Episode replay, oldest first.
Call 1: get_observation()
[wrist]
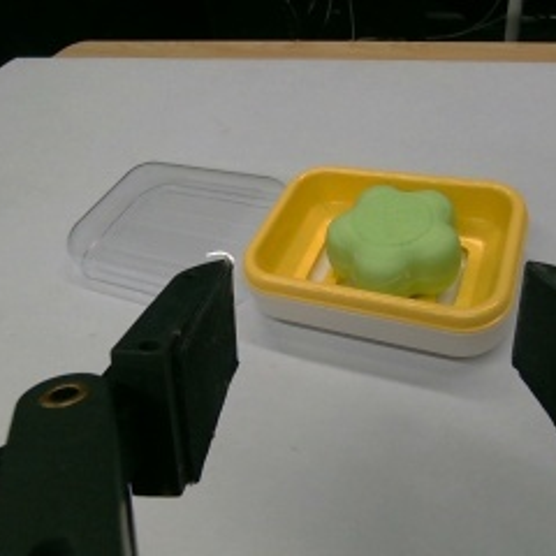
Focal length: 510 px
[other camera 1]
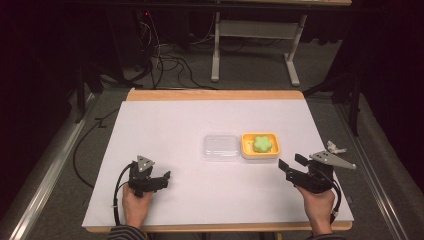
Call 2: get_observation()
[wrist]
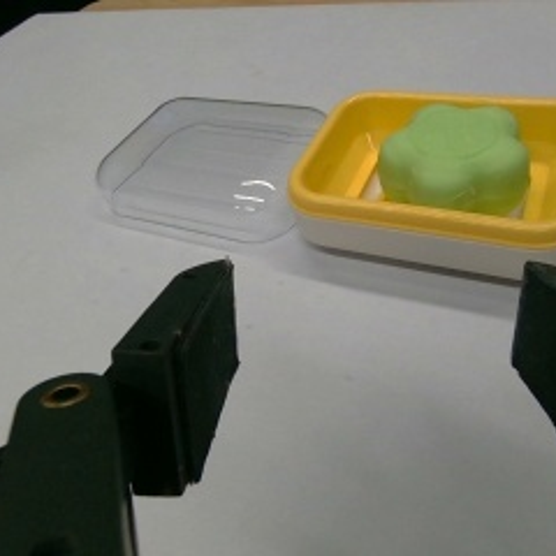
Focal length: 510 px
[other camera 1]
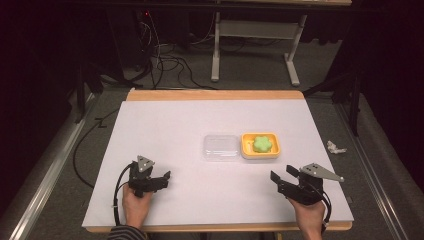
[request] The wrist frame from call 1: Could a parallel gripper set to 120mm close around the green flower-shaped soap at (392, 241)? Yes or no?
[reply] yes
